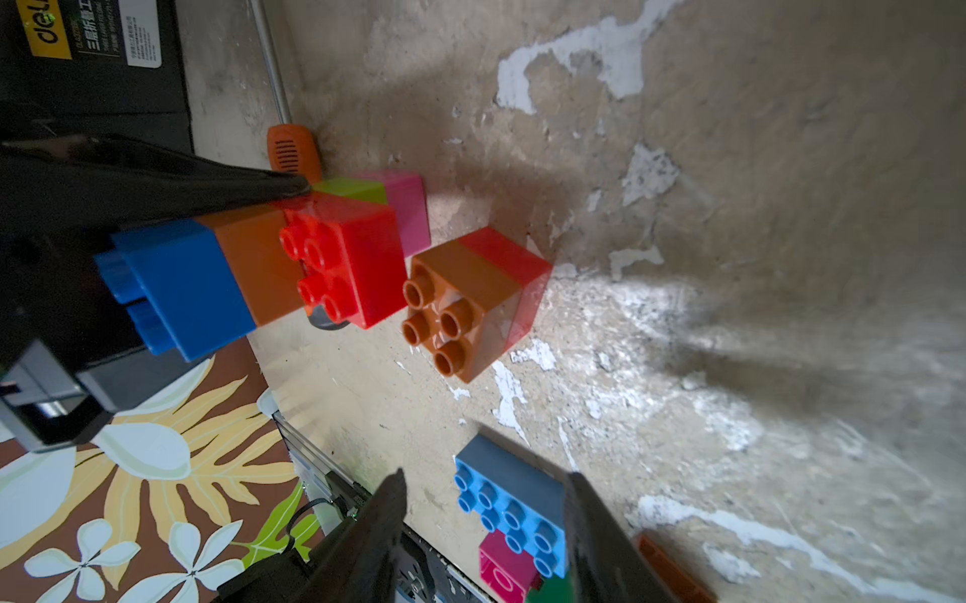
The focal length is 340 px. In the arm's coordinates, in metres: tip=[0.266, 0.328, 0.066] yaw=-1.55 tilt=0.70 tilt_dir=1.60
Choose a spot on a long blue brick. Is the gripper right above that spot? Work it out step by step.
Long blue brick: at (510, 496)
Going straight down, the gripper lands at: (576, 385)
Offset right in the image ≈ -0.016 m
Offset up in the image ≈ -0.060 m
Image right, in the arm's axes = (cos(yaw), sin(yaw)) = (cos(-1.55), sin(-1.55)) = (0.021, -1.000)
Image up, in the arm's axes = (-sin(yaw), cos(yaw)) = (1.000, 0.021)
Move = offset right × image right + offset up × image up = -0.016 × (0.021, -1.000) + (-0.060) × (1.000, 0.021) = (-0.060, 0.015) m
Goal = tip + move = (0.266, 0.328) + (-0.060, 0.015) = (0.206, 0.343) m
Distance to move = √((-0.060)² + 0.015²) = 0.062 m
Lined up (within 0.02 m)? 0.062 ≥ 0.02, so no
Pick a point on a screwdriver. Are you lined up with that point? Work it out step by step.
Screwdriver: at (290, 151)
Going straight down, the gripper lands at: (576, 385)
Offset right in the image ≈ -0.163 m
Offset up in the image ≈ 0.072 m
Image right, in the arm's axes = (cos(yaw), sin(yaw)) = (cos(-1.55), sin(-1.55)) = (0.021, -1.000)
Image up, in the arm's axes = (-sin(yaw), cos(yaw)) = (1.000, 0.021)
Move = offset right × image right + offset up × image up = -0.163 × (0.021, -1.000) + 0.072 × (1.000, 0.021) = (0.069, 0.165) m
Goal = tip + move = (0.266, 0.328) + (0.069, 0.165) = (0.335, 0.493) m
Distance to move = √(0.069² + 0.165²) = 0.179 m
Lined up (within 0.02 m)? 0.179 ≥ 0.02, so no
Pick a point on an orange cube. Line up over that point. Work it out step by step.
Orange cube: at (466, 307)
Going straight down, the gripper lands at: (576, 385)
Offset right in the image ≈ -0.020 m
Offset up in the image ≈ 0.041 m
Image right, in the arm's axes = (cos(yaw), sin(yaw)) = (cos(-1.55), sin(-1.55)) = (0.021, -1.000)
Image up, in the arm's axes = (-sin(yaw), cos(yaw)) = (1.000, 0.021)
Move = offset right × image right + offset up × image up = -0.020 × (0.021, -1.000) + 0.041 × (1.000, 0.021) = (0.041, 0.021) m
Goal = tip + move = (0.266, 0.328) + (0.041, 0.021) = (0.307, 0.349) m
Distance to move = √(0.041² + 0.021²) = 0.046 m
Already lined up (within 0.02 m)? 0.046 ≥ 0.02, so no
